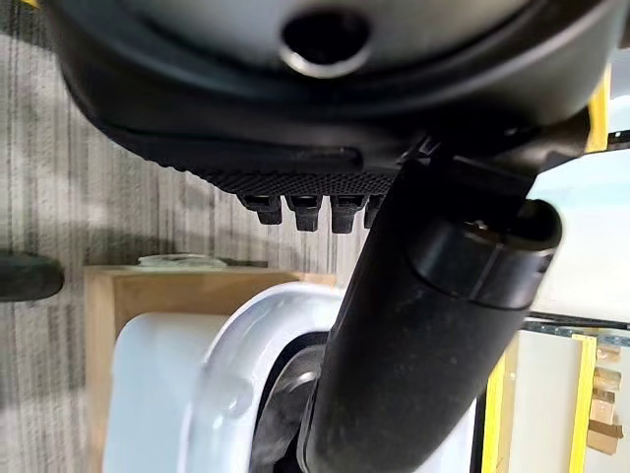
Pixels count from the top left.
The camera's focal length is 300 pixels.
distance camera to the spot at pixel x=483, y=356 ... 2.7 inches
estimated depth of the spot at pixel x=274, y=81 ... 2.0 inches
Distance (the spot at pixel x=44, y=140, the spot at pixel x=29, y=297) ... 9.6 inches
the spot at pixel x=193, y=187 minus the spot at pixel x=44, y=140 depth ... 6.4 inches
the spot at pixel x=193, y=187 to the spot at pixel x=329, y=413 dist ... 25.0 inches
the spot at pixel x=329, y=413 range from camera ... 3.3 inches
